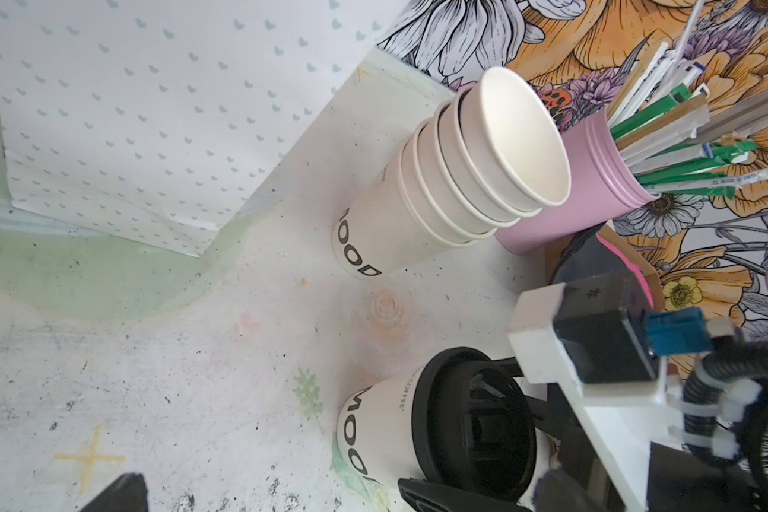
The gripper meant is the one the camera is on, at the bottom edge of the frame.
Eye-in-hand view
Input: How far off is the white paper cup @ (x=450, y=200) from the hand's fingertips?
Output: Approx. 19.9 cm
